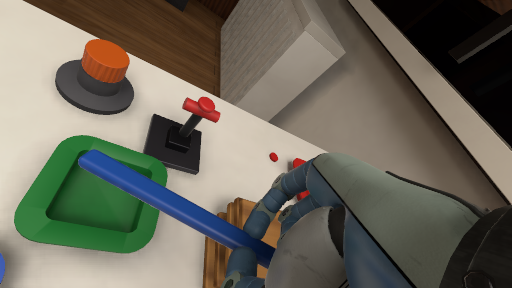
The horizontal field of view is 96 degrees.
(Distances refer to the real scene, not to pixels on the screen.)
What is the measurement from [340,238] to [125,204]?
30.1 cm

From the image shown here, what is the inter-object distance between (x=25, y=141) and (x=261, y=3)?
1.700m

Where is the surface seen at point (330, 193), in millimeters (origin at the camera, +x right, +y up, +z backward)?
(28, -18, -85)

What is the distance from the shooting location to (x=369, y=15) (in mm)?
1123

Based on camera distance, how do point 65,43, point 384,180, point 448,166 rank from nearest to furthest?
1. point 384,180
2. point 65,43
3. point 448,166

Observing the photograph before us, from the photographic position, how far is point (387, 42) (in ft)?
3.252

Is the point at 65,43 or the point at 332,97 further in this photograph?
the point at 332,97

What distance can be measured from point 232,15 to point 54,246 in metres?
2.310

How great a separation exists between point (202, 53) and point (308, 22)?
47.41 inches

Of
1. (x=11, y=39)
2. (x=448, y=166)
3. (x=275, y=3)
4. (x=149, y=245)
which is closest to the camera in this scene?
(x=149, y=245)

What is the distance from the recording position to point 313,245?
7.1 centimetres

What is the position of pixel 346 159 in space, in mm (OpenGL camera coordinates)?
(39, -7, -98)

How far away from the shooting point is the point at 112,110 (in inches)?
13.57

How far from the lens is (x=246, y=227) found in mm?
137

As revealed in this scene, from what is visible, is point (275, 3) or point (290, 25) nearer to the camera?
point (290, 25)

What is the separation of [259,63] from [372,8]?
2.065ft

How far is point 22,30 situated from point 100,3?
1612mm

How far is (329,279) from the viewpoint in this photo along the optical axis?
0.068 meters

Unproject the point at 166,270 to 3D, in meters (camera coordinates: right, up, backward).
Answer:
(-0.112, -0.158, -0.287)

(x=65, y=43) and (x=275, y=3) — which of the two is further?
(x=275, y=3)

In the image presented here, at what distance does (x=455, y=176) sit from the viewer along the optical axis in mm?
782

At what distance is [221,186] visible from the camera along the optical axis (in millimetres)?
412

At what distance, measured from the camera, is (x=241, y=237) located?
0.132m
